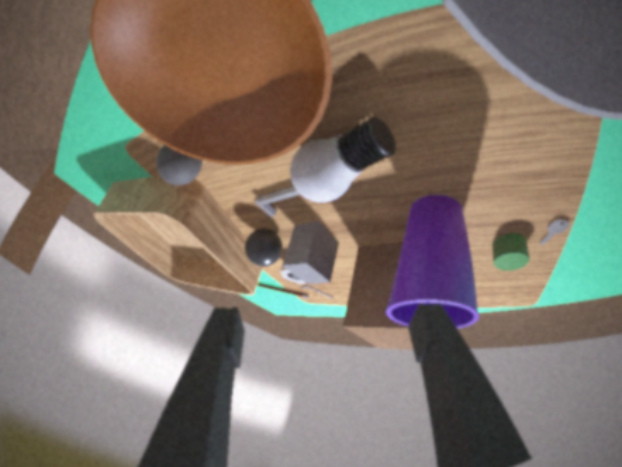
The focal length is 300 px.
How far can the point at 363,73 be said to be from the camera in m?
0.15

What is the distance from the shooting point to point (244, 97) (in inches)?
6.98

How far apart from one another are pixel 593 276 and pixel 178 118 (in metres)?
0.46

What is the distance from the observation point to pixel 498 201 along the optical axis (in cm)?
20.3

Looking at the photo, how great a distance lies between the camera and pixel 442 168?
194 millimetres

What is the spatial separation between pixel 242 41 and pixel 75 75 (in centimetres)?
174.2

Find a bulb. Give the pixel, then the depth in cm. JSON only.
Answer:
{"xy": [339, 159], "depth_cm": 17.0}

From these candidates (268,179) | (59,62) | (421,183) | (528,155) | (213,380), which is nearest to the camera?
(213,380)

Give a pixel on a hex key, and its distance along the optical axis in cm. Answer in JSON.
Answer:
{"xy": [275, 196], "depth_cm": 26.1}

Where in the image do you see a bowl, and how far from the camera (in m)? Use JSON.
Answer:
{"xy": [213, 58], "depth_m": 0.153}

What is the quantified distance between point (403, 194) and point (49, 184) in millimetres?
2541

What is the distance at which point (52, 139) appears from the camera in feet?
5.41

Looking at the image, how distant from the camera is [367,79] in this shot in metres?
0.15

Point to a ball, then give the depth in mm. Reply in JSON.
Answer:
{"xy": [176, 166], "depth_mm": 208}

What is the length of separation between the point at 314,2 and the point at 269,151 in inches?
3.73

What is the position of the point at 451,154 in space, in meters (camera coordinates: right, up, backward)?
(0.095, 0.054, -0.181)

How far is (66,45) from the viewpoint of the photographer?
0.92 meters

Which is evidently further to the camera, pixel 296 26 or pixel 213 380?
pixel 296 26

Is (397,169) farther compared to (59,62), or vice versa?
(59,62)

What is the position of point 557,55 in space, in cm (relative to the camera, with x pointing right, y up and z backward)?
(10.1, 7.3, -7.5)

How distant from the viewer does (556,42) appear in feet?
0.25

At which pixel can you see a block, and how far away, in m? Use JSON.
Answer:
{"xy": [311, 253], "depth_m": 0.277}

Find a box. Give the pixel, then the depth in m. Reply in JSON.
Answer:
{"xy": [376, 297], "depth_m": 0.270}
